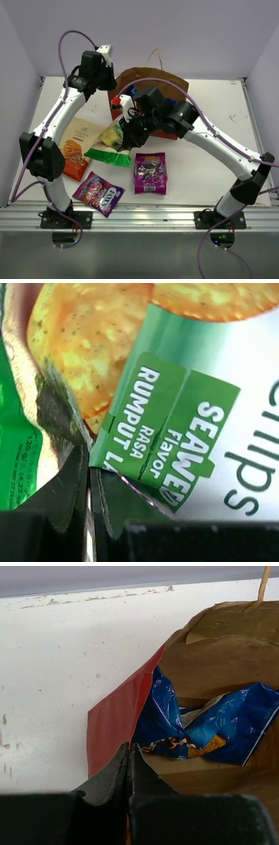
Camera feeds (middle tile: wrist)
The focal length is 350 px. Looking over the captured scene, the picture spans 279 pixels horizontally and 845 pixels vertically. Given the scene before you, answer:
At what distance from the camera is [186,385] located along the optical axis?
4.02 inches

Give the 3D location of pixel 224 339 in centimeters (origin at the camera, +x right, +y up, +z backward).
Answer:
(2.4, 2.4, -10.2)

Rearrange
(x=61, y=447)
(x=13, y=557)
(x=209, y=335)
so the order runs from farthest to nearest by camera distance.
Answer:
1. (x=61, y=447)
2. (x=209, y=335)
3. (x=13, y=557)

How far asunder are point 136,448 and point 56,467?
2.24 inches

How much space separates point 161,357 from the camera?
101 millimetres

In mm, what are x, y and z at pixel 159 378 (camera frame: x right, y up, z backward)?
(6, 13, -102)

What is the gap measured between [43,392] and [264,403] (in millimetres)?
85

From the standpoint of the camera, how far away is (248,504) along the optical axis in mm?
104

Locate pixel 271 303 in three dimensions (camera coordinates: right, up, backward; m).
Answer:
(0.039, 0.035, -0.106)

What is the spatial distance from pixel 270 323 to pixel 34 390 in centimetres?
9.4

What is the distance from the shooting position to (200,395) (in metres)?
0.102

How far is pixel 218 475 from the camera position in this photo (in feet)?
0.343

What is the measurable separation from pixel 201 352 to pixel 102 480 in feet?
0.152

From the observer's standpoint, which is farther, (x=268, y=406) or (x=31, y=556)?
(x=268, y=406)

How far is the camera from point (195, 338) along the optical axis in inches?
3.98

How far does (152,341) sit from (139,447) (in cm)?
3.2

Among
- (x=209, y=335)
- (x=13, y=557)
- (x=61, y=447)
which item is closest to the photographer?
(x=13, y=557)

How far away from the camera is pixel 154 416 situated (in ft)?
0.340

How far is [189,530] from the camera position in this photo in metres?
0.034

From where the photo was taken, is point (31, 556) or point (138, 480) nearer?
point (31, 556)

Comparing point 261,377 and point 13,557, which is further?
point 261,377

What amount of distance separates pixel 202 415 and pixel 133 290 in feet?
0.147

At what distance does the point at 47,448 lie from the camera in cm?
15.3
